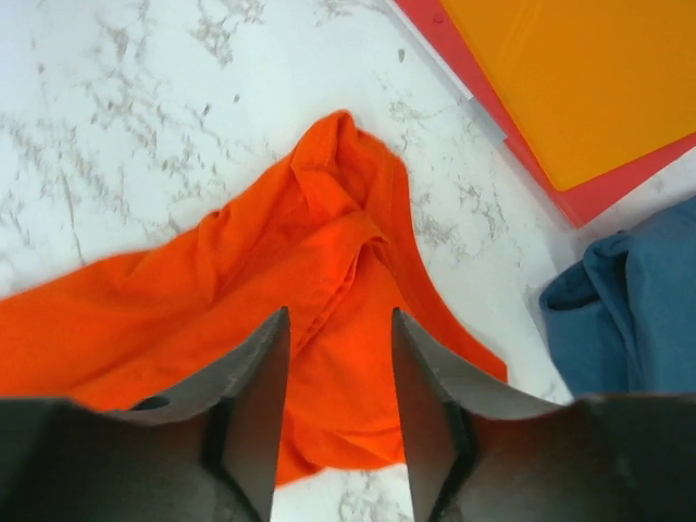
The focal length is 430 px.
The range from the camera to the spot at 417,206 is 13.0 inches.
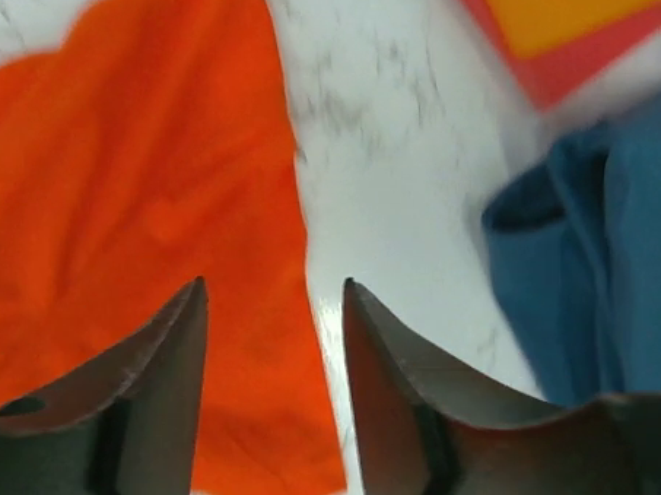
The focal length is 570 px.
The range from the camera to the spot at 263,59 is 10.9 inches.
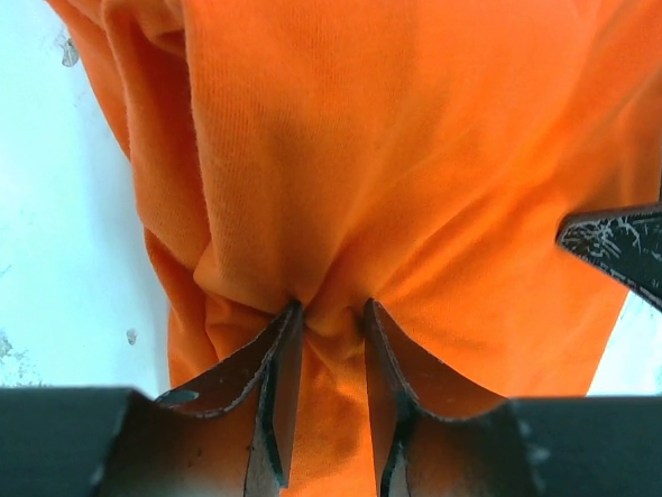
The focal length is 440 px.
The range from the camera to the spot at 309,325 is 5.4 inches.
